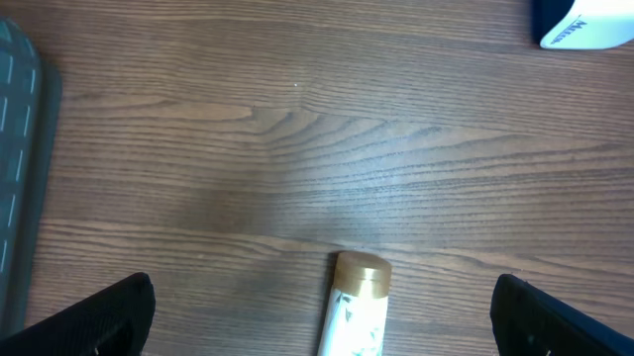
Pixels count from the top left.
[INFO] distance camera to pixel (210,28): 31.5 cm
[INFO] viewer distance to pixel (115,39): 31.1 cm
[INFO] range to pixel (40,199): 29.4 cm
